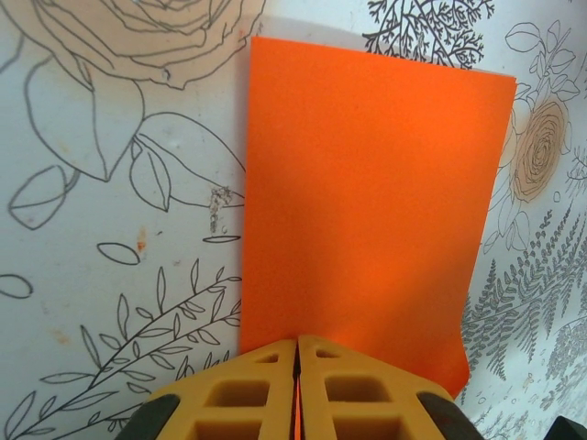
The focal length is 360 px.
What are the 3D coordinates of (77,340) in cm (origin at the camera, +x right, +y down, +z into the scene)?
(-3.7, 2.1, 6.2)

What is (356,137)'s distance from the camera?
82mm

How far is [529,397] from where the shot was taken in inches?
9.31

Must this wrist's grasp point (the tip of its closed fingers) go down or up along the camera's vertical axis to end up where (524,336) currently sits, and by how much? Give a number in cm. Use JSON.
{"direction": "down", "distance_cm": 2.8}

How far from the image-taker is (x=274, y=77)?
6.8cm

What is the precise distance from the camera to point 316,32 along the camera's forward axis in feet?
0.231

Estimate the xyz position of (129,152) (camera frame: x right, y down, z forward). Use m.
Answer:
(-0.026, -0.011, 0.058)

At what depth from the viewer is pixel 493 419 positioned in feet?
0.679

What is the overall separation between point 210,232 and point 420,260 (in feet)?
0.230

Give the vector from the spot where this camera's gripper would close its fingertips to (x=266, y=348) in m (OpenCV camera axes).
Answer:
(-0.007, -0.005, -0.011)

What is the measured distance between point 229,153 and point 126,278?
0.029 m

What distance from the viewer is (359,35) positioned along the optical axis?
3.01 inches

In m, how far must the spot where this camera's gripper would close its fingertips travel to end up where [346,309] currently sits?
0.018

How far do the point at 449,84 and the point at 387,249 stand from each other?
0.047 m

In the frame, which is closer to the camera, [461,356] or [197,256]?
[197,256]

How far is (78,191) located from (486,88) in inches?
4.27

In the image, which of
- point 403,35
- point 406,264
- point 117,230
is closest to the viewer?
point 117,230

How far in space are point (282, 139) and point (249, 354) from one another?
47 mm

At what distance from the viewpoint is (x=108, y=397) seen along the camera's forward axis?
69mm

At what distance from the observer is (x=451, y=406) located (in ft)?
0.194

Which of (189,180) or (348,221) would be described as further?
(348,221)

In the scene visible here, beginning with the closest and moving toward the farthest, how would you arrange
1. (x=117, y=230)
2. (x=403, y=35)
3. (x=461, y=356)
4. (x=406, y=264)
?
(x=117, y=230), (x=403, y=35), (x=406, y=264), (x=461, y=356)

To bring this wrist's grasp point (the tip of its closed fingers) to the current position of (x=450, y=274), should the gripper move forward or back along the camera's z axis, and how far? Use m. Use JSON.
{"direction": "forward", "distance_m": 0.031}

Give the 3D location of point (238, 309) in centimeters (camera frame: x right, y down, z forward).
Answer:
(-1.1, 2.0, 8.0)

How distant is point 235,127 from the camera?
6.7 centimetres

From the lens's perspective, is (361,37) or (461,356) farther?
(461,356)
